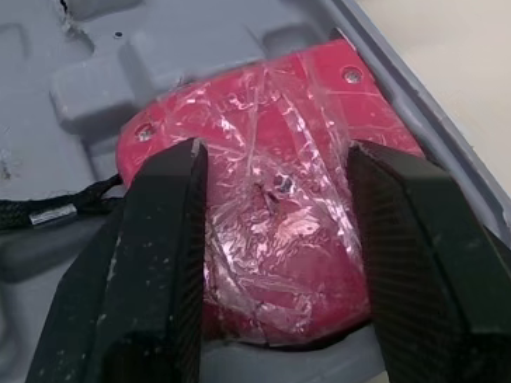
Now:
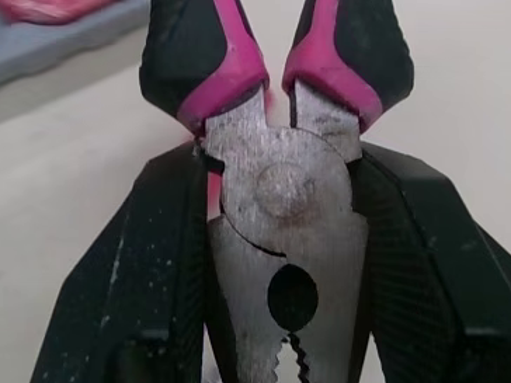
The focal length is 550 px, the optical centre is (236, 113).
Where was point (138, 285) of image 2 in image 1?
on the gripper
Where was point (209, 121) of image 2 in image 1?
moved
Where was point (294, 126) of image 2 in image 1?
out of view
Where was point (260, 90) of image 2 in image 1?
moved
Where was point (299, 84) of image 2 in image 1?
moved
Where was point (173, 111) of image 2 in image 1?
moved
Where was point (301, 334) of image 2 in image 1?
out of view
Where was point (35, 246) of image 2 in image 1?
out of view
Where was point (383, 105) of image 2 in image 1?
moved
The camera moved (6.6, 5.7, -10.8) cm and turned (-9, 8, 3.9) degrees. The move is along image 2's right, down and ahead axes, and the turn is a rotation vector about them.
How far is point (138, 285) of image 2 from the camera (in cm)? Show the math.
Same point in image 1: it moves with the camera, so can't triangulate
Depth by eye ≈ 6.0 cm
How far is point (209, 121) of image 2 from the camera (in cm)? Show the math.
Same point in image 1: it moved, so can't triangulate
Depth by eye ≈ 8.7 cm
